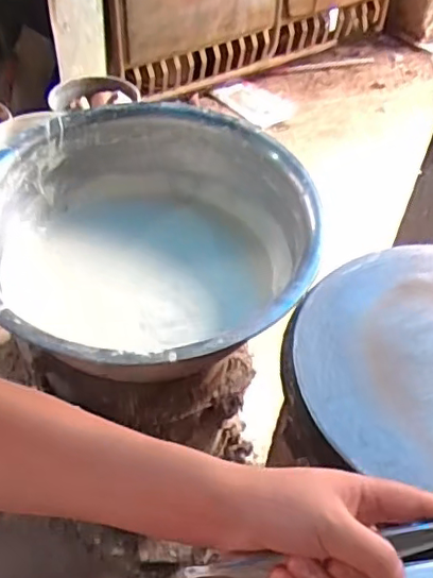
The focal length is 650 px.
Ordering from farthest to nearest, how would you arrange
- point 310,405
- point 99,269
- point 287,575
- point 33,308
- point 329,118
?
1. point 329,118
2. point 99,269
3. point 33,308
4. point 310,405
5. point 287,575

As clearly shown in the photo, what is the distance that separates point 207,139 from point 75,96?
1.511 meters

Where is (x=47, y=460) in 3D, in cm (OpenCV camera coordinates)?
(-10.2, 10.4, 38.5)

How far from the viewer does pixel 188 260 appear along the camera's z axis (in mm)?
1197

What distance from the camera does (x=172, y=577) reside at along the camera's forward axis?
137.4 cm

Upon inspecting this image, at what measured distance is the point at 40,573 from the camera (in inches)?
57.34

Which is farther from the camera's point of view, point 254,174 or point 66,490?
point 254,174

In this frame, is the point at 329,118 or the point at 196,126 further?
the point at 329,118

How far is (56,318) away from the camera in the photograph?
3.452 ft

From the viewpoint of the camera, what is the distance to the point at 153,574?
54.75 inches

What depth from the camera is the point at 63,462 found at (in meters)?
0.386

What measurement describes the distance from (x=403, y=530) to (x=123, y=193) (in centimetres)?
102.5

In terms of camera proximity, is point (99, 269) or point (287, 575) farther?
point (99, 269)

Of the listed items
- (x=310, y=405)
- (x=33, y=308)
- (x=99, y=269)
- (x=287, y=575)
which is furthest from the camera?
(x=99, y=269)

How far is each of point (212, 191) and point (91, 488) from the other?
3.121 ft

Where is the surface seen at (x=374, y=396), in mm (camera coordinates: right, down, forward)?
(159, 109, 665)

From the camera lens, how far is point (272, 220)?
3.829ft

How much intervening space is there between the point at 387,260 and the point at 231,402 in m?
0.578

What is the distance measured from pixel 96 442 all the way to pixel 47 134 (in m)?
0.941

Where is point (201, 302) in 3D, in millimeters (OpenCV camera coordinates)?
(-27, 23, 1117)

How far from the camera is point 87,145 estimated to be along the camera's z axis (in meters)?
1.249

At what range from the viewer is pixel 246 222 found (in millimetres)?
1229

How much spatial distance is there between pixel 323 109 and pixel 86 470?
8.608 feet
